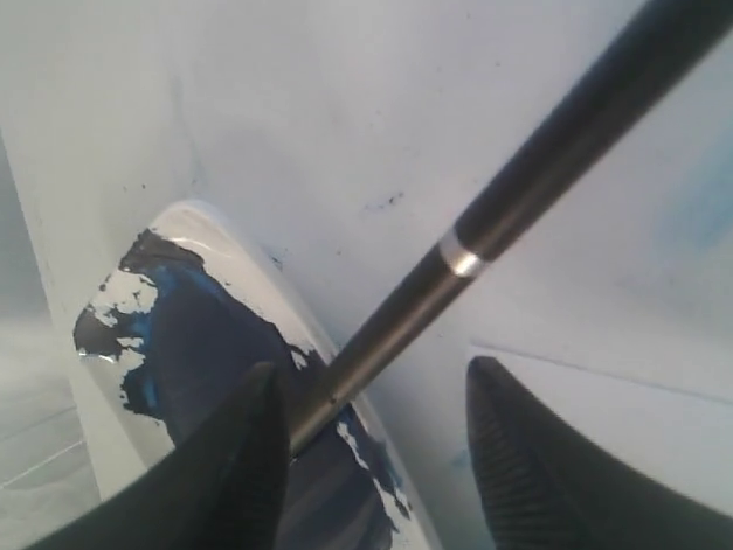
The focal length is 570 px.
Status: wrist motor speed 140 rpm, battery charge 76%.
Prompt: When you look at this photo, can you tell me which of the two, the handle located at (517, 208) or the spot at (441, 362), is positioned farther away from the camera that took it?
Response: spot at (441, 362)

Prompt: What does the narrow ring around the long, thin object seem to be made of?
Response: It seems to be made of shiny, silver-coloured metal.

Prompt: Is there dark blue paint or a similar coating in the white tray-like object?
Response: Yes, there is

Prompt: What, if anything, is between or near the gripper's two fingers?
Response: A dark rod with a silver band

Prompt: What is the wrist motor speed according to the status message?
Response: 140 rpm

